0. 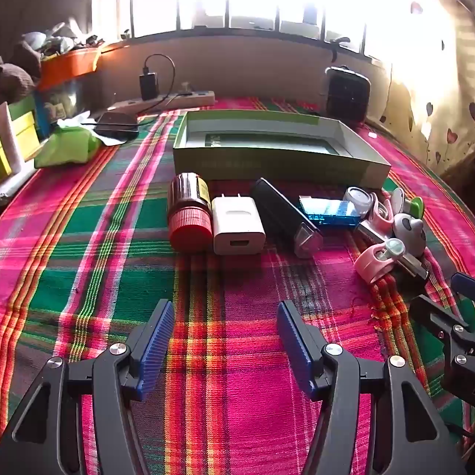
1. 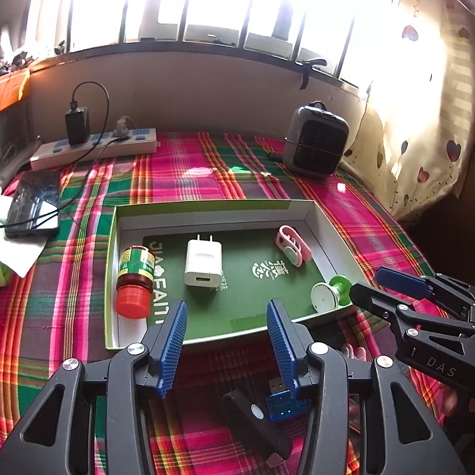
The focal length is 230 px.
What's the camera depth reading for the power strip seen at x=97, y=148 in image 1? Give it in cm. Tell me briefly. It's roughly 32.4 centimeters from the lens.
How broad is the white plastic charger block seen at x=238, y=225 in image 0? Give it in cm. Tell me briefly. Around 3.1 centimeters, I'd say.
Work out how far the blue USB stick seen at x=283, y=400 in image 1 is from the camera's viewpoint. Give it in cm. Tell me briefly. I'd estimate 13.4 centimeters.
